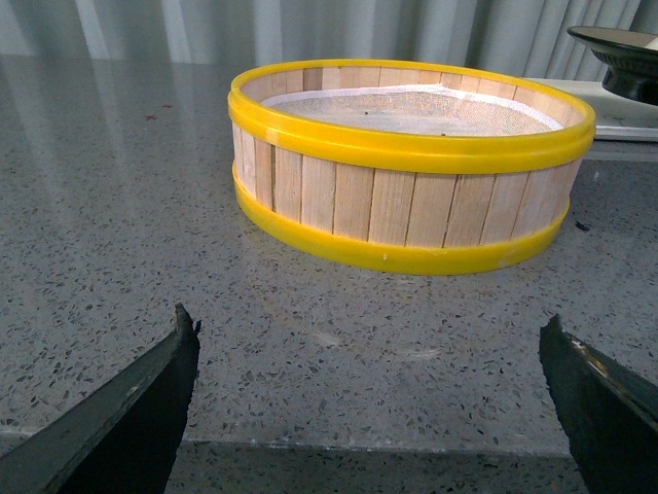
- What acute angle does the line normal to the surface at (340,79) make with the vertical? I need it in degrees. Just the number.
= 86
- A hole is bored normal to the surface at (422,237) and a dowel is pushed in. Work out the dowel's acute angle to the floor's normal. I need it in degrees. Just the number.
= 88
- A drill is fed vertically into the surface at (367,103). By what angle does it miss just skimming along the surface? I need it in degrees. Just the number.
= 61
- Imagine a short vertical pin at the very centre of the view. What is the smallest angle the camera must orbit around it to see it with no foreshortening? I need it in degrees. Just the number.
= 32
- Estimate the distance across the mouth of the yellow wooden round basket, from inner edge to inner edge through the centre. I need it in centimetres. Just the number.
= 21.6
